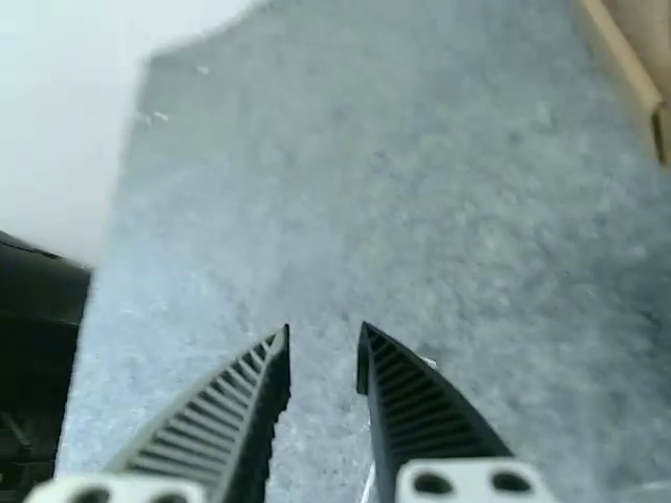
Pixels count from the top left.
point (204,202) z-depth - 16 in
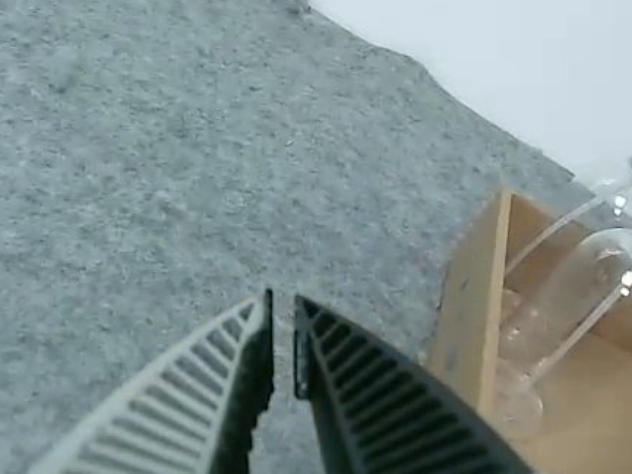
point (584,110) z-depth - 18 in
